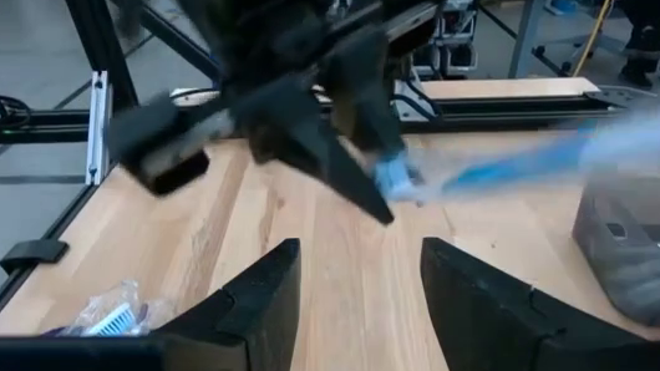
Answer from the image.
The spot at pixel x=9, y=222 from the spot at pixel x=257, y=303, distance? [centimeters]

216.1 cm

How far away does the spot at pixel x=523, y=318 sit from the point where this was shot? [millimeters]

64 mm

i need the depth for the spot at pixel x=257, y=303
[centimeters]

6.8 cm

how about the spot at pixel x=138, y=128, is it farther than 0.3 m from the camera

no

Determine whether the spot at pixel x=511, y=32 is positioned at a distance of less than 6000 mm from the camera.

yes

